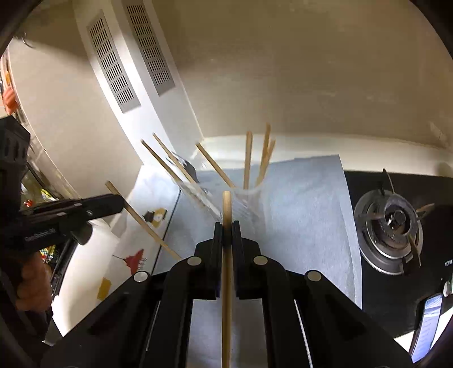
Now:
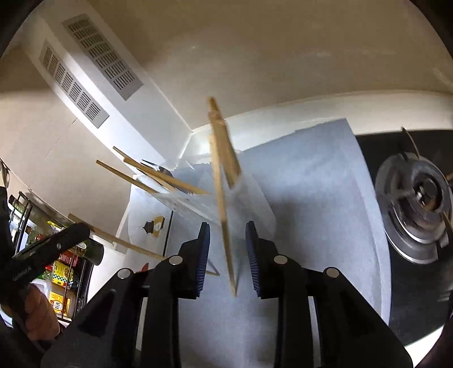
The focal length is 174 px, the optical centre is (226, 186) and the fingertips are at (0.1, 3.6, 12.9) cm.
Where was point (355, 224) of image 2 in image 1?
[334, 237]
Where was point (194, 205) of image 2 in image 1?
[210, 201]
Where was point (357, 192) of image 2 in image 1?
[339, 213]
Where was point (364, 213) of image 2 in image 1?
[343, 227]
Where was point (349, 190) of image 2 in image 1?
[332, 211]
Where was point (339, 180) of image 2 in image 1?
[324, 203]
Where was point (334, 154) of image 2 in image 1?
[324, 183]
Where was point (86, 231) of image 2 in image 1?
[118, 206]
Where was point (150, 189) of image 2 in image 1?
[178, 177]
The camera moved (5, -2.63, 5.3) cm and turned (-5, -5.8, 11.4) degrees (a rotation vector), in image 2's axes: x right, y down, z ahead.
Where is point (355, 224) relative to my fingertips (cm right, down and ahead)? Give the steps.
Match in image 1: (334, 237)
Lens distortion: too large to triangulate
Estimated depth ~ 18.0 cm
Right of the camera ~ 17.1 cm
Down from the camera ~ 5.1 cm
Offset = (right, down, depth) - fingertips = (17.1, 5.1, 18.0) - (0.1, 3.6, 12.9) = (17.0, 1.5, 5.1) cm
Is that point where the fingertips would close? no
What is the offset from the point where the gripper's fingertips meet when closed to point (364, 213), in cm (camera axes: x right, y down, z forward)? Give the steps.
Match in image 1: (343, 227)
Lens distortion: too large to triangulate
Estimated depth ~ 17.2 cm
Right of the camera ~ 18.1 cm
Down from the camera ~ 3.6 cm
Offset = (right, down, depth) - fingertips = (18.1, 3.6, 17.2) - (0.1, 3.6, 12.9) = (18.0, 0.0, 4.3) cm
Is that point where the fingertips would close? no
